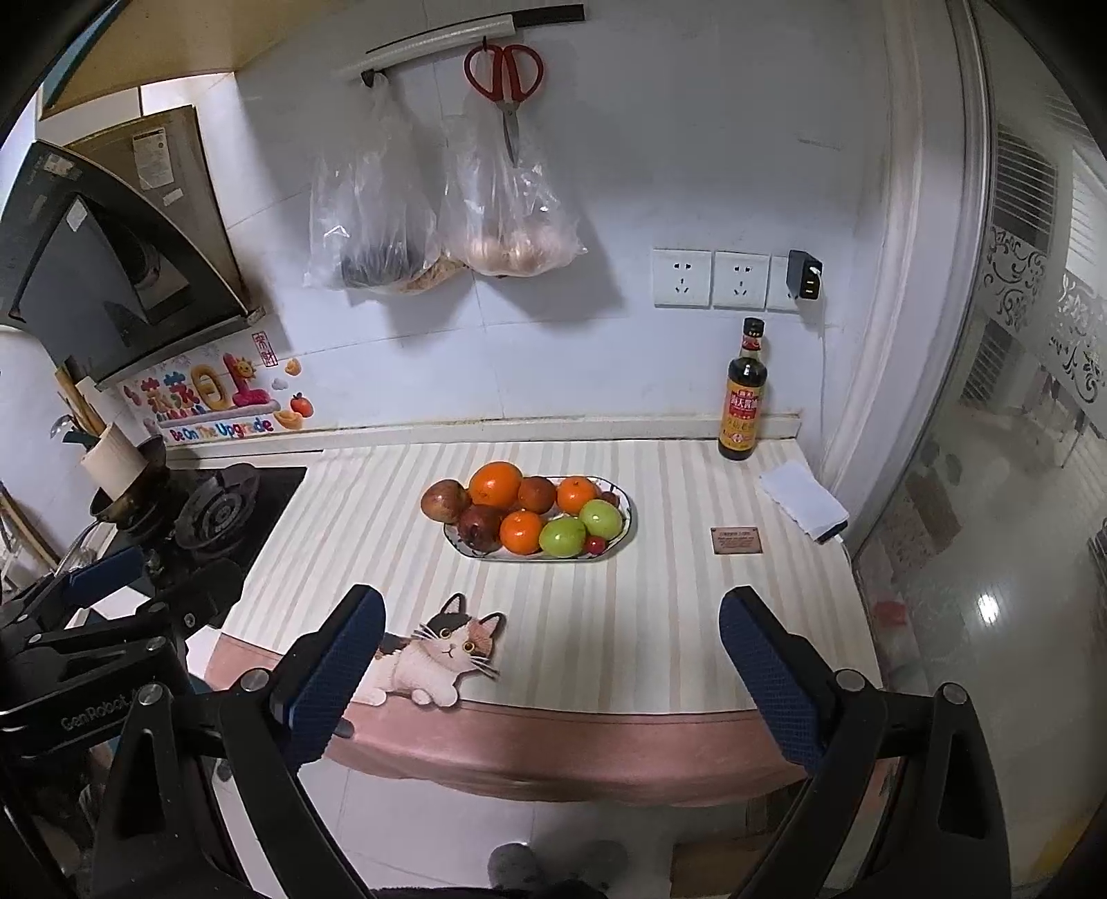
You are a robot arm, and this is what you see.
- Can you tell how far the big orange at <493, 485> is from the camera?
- 60.9 cm
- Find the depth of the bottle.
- 58.2 cm
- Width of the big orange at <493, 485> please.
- 7.2 cm
